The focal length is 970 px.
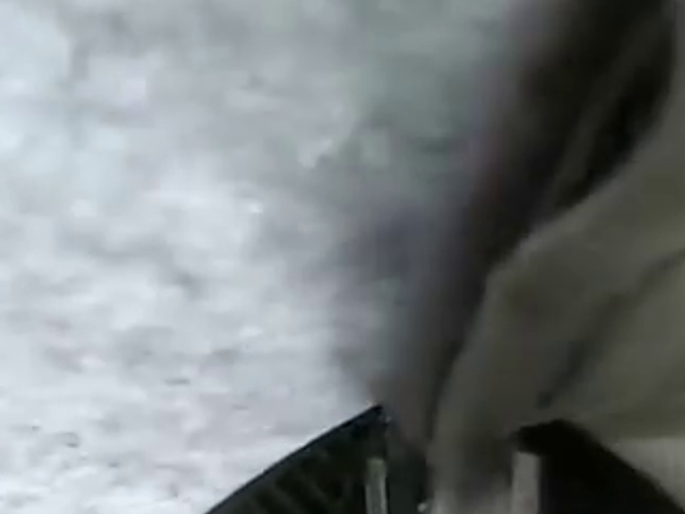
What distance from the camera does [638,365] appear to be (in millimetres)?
111

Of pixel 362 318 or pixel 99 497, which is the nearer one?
pixel 362 318

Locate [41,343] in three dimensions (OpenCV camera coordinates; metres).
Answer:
(-0.033, 0.010, 0.112)

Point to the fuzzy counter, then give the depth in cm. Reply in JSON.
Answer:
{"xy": [43, 187], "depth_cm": 9.2}

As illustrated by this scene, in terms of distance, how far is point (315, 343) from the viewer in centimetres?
11.1

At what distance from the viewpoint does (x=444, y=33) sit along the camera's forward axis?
0.248 ft

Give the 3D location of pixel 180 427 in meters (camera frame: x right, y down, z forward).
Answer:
(-0.020, 0.022, 0.126)

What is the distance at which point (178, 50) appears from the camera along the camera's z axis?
0.078m

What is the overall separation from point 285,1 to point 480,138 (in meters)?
0.021

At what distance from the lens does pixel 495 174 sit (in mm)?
86

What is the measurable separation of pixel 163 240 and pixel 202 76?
2.2cm

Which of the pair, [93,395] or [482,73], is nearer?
[482,73]

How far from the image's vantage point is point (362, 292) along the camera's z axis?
0.103 meters

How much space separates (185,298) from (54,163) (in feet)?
0.072

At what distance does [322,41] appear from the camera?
0.077 metres

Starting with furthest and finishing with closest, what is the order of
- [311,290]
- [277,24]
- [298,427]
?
[298,427] > [311,290] > [277,24]

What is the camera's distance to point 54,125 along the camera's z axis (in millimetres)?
85
